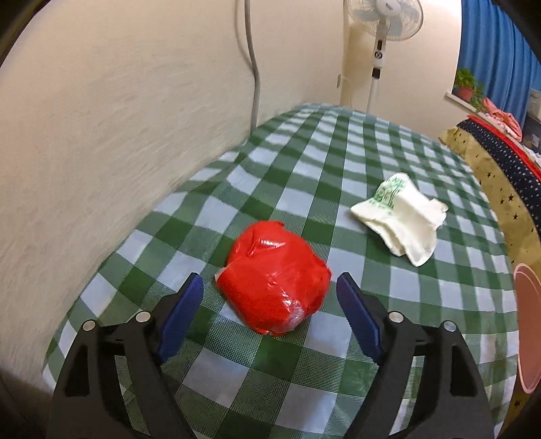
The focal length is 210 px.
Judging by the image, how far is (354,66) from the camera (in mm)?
1030

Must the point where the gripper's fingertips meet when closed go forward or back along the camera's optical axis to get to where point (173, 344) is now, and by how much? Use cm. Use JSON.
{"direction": "back", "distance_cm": 6.4}

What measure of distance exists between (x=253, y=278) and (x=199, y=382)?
0.077 m

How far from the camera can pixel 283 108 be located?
16.40 inches

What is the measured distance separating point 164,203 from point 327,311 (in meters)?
0.180

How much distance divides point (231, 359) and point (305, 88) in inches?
24.75

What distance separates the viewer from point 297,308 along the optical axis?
11.5cm

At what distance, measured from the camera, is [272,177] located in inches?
8.96

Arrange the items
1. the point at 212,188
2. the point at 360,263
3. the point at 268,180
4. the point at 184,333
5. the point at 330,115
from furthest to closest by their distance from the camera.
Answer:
1. the point at 330,115
2. the point at 268,180
3. the point at 212,188
4. the point at 360,263
5. the point at 184,333

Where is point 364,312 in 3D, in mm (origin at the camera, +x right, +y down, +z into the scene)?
(40, 39, 76)

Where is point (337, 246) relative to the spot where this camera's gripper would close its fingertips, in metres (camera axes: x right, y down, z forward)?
(0.059, -0.012, 0.045)

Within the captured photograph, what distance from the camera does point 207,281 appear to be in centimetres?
14.1

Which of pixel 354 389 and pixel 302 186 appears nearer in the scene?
pixel 354 389

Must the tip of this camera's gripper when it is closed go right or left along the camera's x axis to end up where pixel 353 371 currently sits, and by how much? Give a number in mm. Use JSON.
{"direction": "right", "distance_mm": 56}

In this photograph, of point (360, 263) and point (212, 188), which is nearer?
point (360, 263)

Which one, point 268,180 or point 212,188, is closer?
point 212,188

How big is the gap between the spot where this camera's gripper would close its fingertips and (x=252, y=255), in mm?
17

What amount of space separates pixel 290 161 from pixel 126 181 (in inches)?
7.41

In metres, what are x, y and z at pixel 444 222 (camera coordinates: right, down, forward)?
(0.223, 0.002, 0.200)

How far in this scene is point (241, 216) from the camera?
0.178 meters

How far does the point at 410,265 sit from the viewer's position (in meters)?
0.162

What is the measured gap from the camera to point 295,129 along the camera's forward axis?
1.080 ft

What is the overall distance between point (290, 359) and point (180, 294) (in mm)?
81

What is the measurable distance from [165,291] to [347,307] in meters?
0.122

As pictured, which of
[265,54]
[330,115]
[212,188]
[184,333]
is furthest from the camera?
[330,115]

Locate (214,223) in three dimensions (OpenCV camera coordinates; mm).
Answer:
(-46, 2, 169)

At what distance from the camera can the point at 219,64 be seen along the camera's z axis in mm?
195
